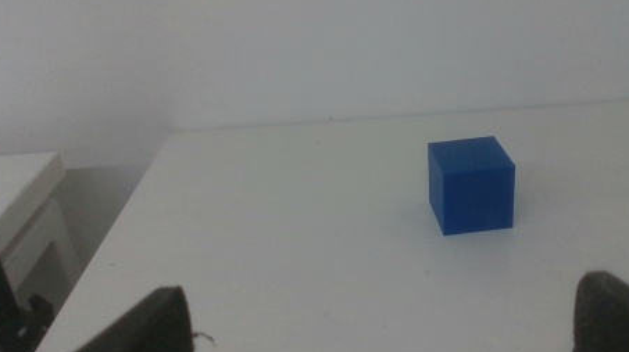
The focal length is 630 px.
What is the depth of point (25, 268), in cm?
56.8
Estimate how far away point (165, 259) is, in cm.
44.9
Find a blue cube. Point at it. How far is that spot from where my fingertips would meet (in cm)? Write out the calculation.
Where the fingertips would meet: at (394, 318), depth ≈ 11.9 cm
Blue cube: at (471, 164), depth ≈ 42.8 cm
Forward = object depth - fingertip depth = 42.8 - 11.9 = 30.9 cm
Right of the fingertips ≈ 6.2 cm
Down from the fingertips ≈ -3.1 cm
Straight-line distance = √(forward² + right² + down²) = √(30.9² + 6.2² + (-3.1)²) = 31.7 cm
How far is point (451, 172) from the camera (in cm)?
42.0
